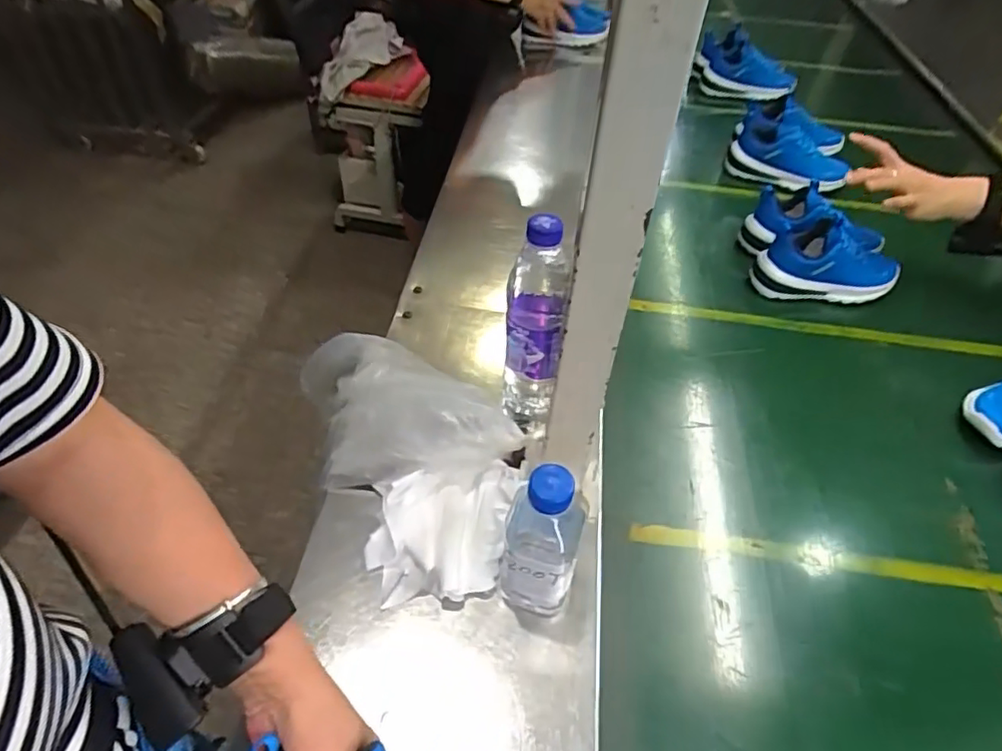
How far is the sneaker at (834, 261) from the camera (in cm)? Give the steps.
Edge pixels: (755, 257), (901, 267)
Real size across the view ≈ 20.2 cm
Size in the image = sqrt((901 - 755)^2 + (267 - 257)^2) = 146 px
Focal length ≈ 600 px
Depth = focal length * real size / size in the image = 600 * 20.2 / 146 = 83.0 cm
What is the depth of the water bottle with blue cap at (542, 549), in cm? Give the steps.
Edge pixels: (557, 464), (526, 611)
Real size across the view ≈ 11.8 cm
Size in the image = sqrt((557 - 526)^2 + (611 - 464)^2) = 150 px
Depth = focal length * real size / size in the image = 600 * 11.8 / 150 = 47.2 cm
